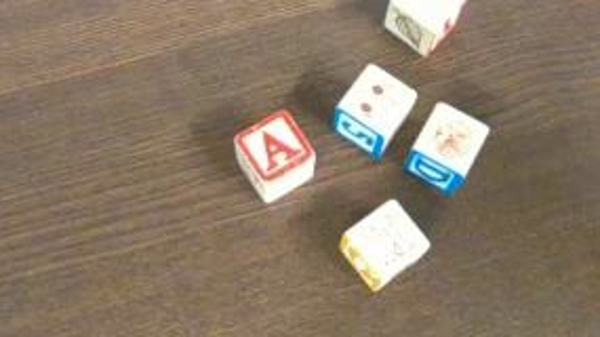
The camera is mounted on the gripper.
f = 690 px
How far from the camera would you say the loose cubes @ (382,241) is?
I'd estimate 328 millimetres.

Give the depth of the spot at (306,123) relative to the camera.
Depth: 385 millimetres.

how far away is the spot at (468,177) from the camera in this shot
Around 375 millimetres.

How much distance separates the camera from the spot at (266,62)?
Around 398 millimetres.

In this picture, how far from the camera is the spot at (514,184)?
374 millimetres or so.

